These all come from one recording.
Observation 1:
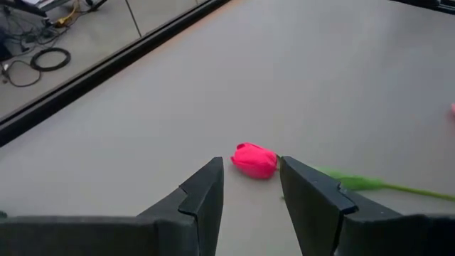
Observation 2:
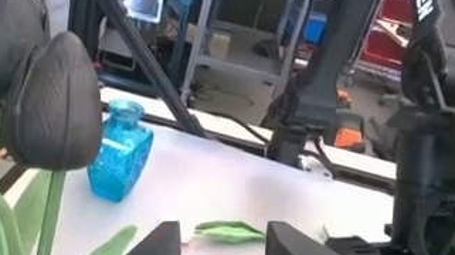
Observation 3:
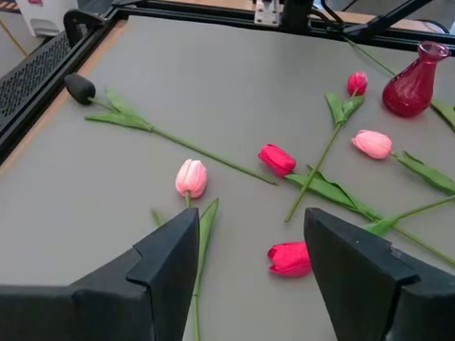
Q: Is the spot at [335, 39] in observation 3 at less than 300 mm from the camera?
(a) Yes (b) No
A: b
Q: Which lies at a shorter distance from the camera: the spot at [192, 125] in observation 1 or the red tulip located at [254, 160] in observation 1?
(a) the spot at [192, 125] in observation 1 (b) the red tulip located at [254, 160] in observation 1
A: b
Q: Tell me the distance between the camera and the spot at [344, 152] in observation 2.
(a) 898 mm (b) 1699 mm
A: a
